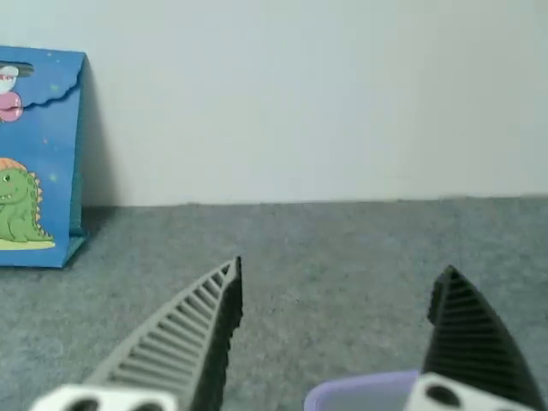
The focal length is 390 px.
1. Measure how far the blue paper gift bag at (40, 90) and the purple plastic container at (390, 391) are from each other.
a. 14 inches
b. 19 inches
b
